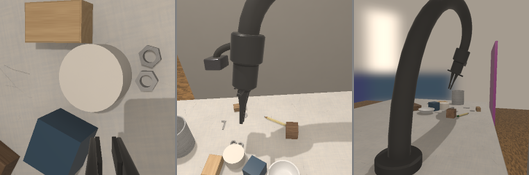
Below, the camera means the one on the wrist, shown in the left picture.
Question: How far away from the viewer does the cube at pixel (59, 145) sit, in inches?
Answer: About 9 inches.

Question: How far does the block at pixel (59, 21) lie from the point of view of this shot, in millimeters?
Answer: Close to 226 millimeters.

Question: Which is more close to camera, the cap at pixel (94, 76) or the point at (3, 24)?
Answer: The cap at pixel (94, 76).

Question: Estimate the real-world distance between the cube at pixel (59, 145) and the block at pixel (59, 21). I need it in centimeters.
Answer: That's roughly 10 centimeters.

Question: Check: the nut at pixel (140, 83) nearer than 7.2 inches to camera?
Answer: no

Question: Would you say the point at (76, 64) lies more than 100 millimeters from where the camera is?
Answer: yes

